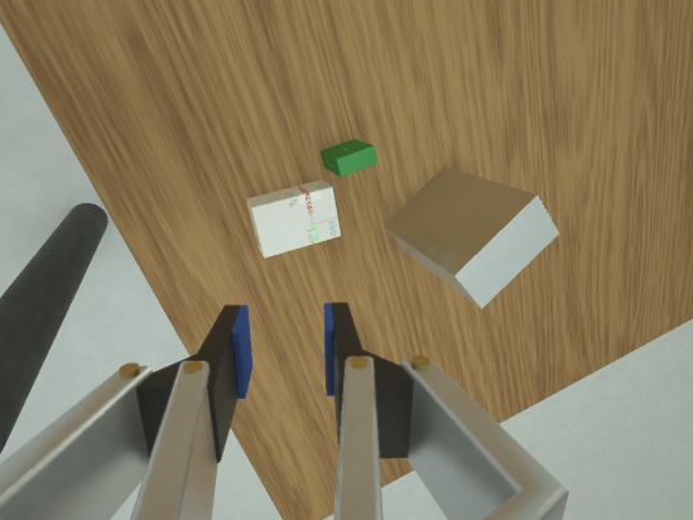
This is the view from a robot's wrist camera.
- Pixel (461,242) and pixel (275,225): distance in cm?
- around 18.0 centimeters
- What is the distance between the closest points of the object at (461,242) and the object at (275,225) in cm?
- around 6.7 centimeters
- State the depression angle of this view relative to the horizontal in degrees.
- around 59 deg
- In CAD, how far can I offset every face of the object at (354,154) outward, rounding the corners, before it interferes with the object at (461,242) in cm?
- around 8.7 centimeters
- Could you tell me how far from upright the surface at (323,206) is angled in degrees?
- around 90 deg
